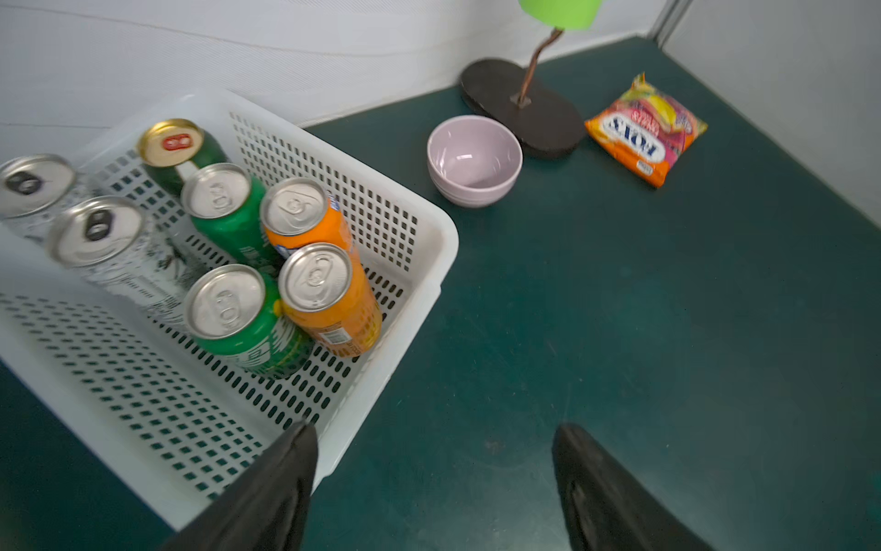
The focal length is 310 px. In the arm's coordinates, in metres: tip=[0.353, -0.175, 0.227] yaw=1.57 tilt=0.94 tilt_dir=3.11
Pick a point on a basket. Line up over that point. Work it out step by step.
Basket: pixel (175, 418)
Spot straight below the gripper: (429, 435)
Error right in the image ≈ -0.195 m
Error up in the image ≈ 0.013 m
Image right, in the arm's axes = (cos(yaw), sin(yaw)) = (cos(1.57), sin(1.57)) = (0.001, 1.000)
Image up, in the arm's axes = (-sin(yaw), cos(yaw)) = (-1.000, 0.001)
Move = error right · image right + error up · image up = -0.195 · (0.001, 1.000) + 0.013 · (-1.000, 0.001) = (-0.013, -0.195) m
Target = tip + move = (0.353, -0.175) + (-0.013, -0.195) = (0.340, -0.370) m
Length of the move = √((-0.013)² + (-0.195)²) = 0.195 m
Lined up before the move (within 0.02 m)? 0.195 ≥ 0.02, so no
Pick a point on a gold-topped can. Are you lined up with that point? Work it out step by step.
Gold-topped can: pixel (175, 148)
Spot straight below the gripper: (429, 435)
Error right in the image ≈ -0.221 m
Error up in the image ≈ 0.210 m
Image right, in the arm's axes = (cos(yaw), sin(yaw)) = (cos(1.57), sin(1.57)) = (0.001, 1.000)
Image up, in the arm's axes = (-sin(yaw), cos(yaw)) = (-1.000, 0.001)
Move = error right · image right + error up · image up = -0.221 · (0.001, 1.000) + 0.210 · (-1.000, 0.001) = (-0.210, -0.221) m
Target = tip + move = (0.353, -0.175) + (-0.210, -0.221) = (0.143, -0.396) m
Length of the move = √((-0.210)² + (-0.221)²) = 0.305 m
Lined up (within 0.02 m)? 0.305 ≥ 0.02, so no
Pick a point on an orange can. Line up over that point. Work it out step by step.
Orange can: pixel (301, 216)
Spot straight below the gripper: (429, 435)
Error right in the image ≈ -0.104 m
Error up in the image ≈ 0.147 m
Image right, in the arm's axes = (cos(yaw), sin(yaw)) = (cos(1.57), sin(1.57)) = (0.001, 1.000)
Image up, in the arm's axes = (-sin(yaw), cos(yaw)) = (-1.000, 0.001)
Move = error right · image right + error up · image up = -0.104 · (0.001, 1.000) + 0.147 · (-1.000, 0.001) = (-0.147, -0.104) m
Target = tip + move = (0.353, -0.175) + (-0.147, -0.104) = (0.206, -0.279) m
Length of the move = √((-0.147)² + (-0.104)²) = 0.180 m
Lined up before the move (within 0.02 m)? 0.180 ≥ 0.02, so no
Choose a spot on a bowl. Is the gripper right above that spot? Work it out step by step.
Bowl: pixel (475, 154)
Spot straight below the gripper: (429, 435)
Error right in the image ≈ 0.058 m
Error up in the image ≈ 0.301 m
Image right, in the arm's axes = (cos(yaw), sin(yaw)) = (cos(1.57), sin(1.57)) = (0.001, 1.000)
Image up, in the arm's axes = (-sin(yaw), cos(yaw)) = (-1.000, 0.001)
Move = error right · image right + error up · image up = 0.058 · (0.001, 1.000) + 0.301 · (-1.000, 0.001) = (-0.301, 0.058) m
Target = tip + move = (0.353, -0.175) + (-0.301, 0.058) = (0.052, -0.117) m
Length of the move = √((-0.301)² + 0.058²) = 0.307 m
Lined up (within 0.02 m)? 0.307 ≥ 0.02, so no
